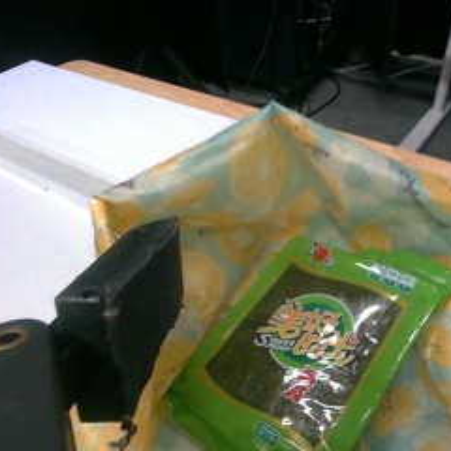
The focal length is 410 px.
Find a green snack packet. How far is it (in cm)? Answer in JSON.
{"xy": [280, 386], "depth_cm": 21.3}
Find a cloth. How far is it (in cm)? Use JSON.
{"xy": [280, 181], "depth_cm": 24.2}
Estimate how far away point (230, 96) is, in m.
1.661
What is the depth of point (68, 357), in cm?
6.5
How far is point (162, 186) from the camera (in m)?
0.192
